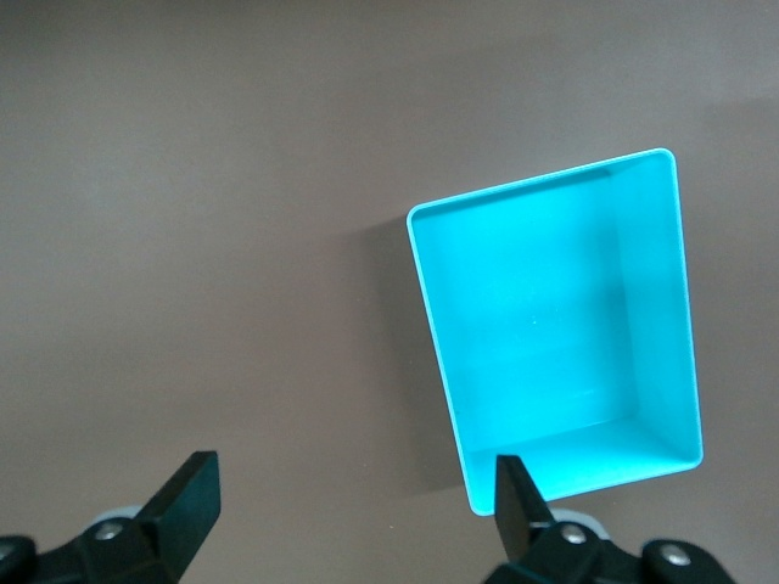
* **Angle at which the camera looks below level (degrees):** 78 deg
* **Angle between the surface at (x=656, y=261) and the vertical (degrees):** 4 deg
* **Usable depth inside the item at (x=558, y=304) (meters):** 0.098 m
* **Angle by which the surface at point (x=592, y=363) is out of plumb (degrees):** 89 deg
